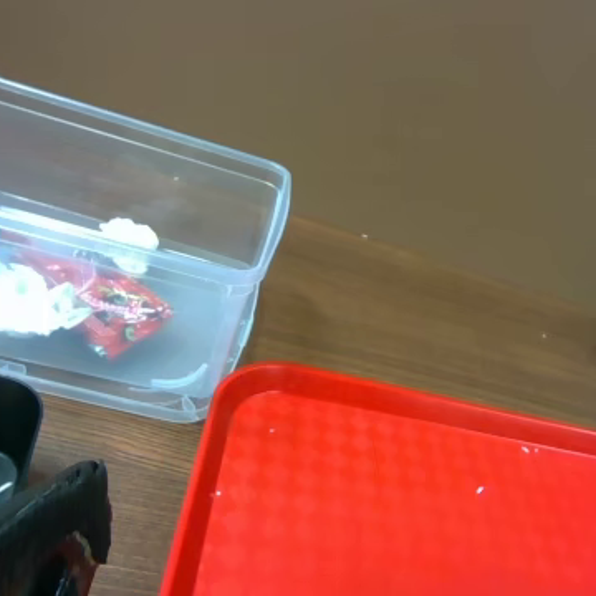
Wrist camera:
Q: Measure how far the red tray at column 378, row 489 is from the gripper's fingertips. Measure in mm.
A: 234mm
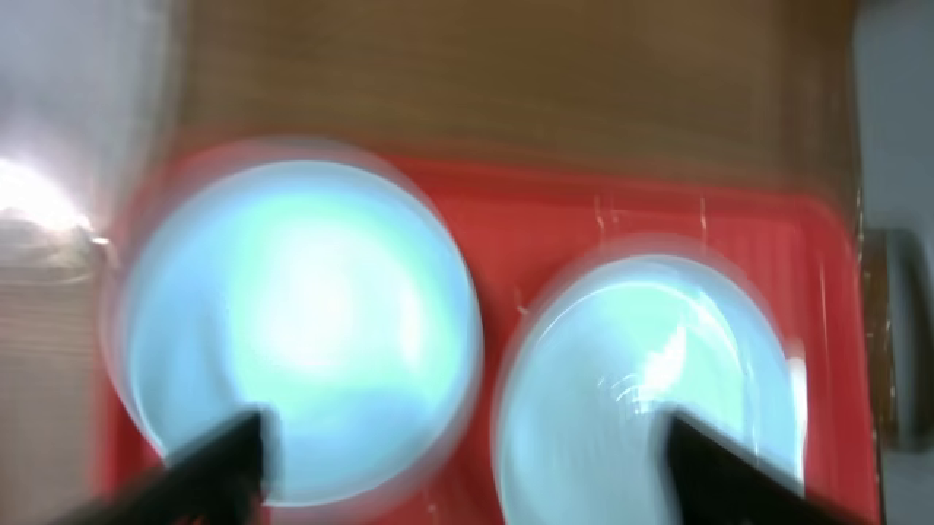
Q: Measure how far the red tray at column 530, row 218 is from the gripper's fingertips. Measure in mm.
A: 175mm
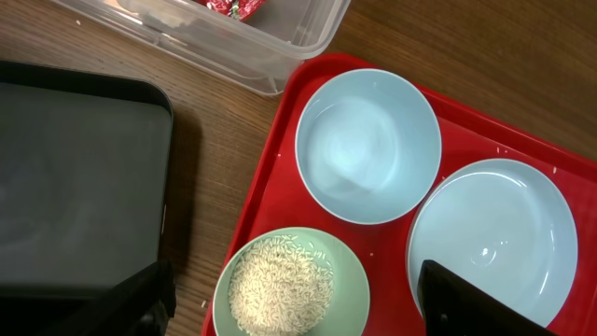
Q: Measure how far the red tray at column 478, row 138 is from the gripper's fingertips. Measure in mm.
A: 280mm
